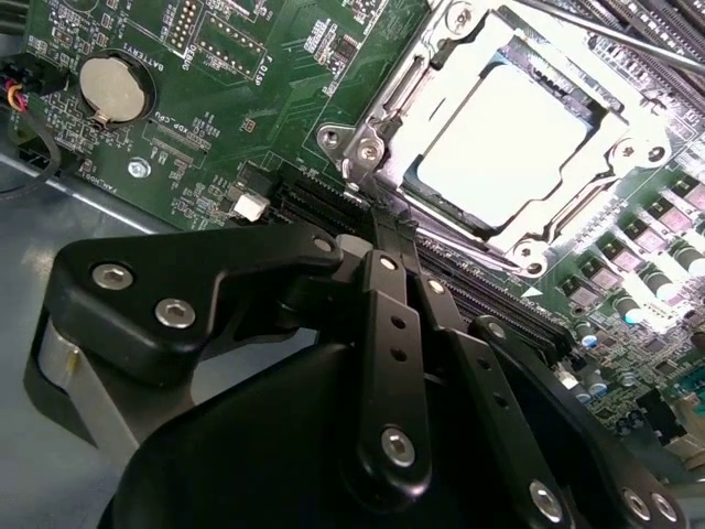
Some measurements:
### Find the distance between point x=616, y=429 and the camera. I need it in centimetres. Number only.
22.2

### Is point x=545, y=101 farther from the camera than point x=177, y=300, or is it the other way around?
point x=545, y=101

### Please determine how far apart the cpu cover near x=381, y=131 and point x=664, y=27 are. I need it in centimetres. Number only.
8.5

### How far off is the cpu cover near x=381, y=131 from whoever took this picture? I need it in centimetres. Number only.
14.0

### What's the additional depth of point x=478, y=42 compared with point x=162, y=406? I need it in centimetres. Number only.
5.6

